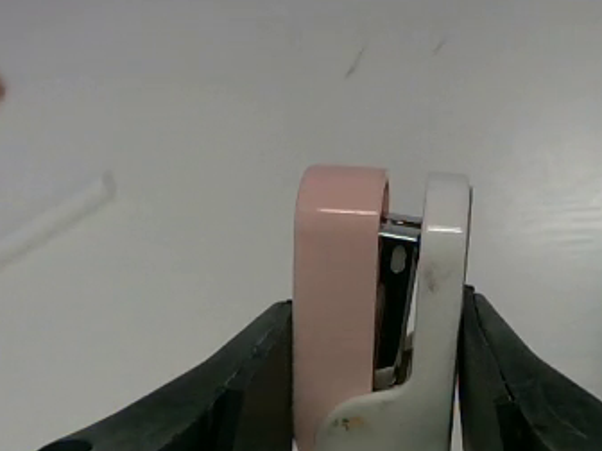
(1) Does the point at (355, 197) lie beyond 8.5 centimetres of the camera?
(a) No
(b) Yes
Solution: b
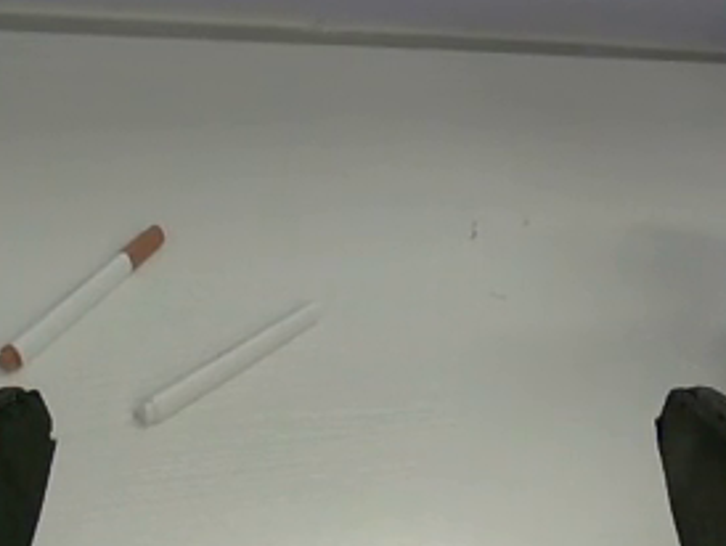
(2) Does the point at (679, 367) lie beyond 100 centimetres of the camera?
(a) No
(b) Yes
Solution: a
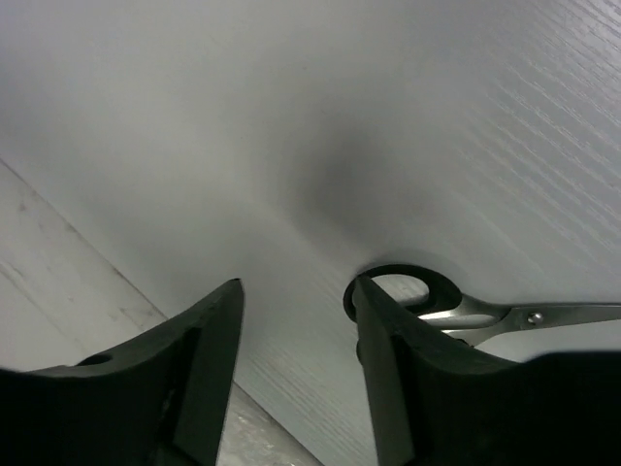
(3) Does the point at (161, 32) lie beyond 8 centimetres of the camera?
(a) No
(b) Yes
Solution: b
